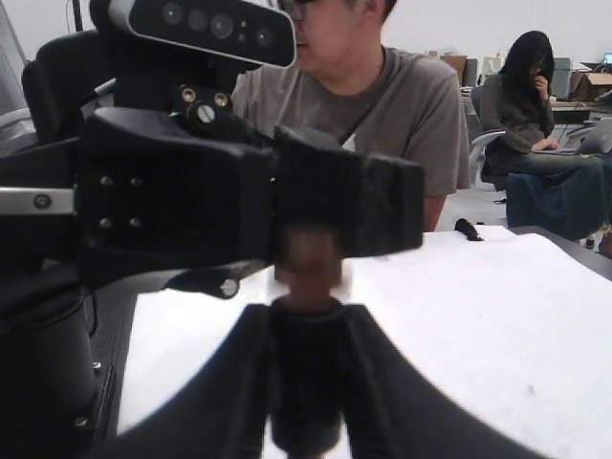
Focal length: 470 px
Query: To move the bolt @ x=205, y=112 away from the middle of the image, do I slide it right or left?
Result: left
Query: To look directly at the bolt @ x=205, y=112, should a person sharing the camera's viewpoint turn right or left?
Result: left
